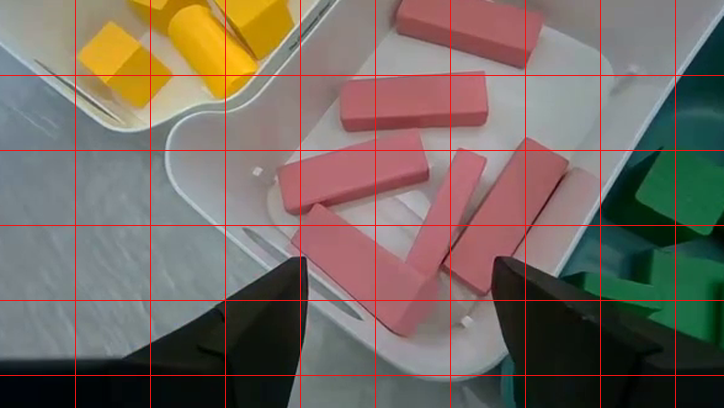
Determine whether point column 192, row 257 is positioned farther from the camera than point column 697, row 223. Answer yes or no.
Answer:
yes
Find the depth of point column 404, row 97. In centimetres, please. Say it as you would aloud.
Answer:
twenty-one centimetres
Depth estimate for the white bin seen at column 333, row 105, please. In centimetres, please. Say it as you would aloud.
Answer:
twenty-three centimetres
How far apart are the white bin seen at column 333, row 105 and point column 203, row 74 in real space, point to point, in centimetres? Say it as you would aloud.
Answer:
seven centimetres
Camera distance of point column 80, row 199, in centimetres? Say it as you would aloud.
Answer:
twenty-five centimetres
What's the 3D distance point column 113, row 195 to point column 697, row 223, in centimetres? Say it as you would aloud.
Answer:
thirty centimetres
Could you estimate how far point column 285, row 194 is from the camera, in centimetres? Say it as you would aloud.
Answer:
twenty centimetres
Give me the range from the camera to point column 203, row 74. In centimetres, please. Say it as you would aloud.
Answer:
twenty-two centimetres
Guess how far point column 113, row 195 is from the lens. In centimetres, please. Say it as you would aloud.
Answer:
twenty-five centimetres
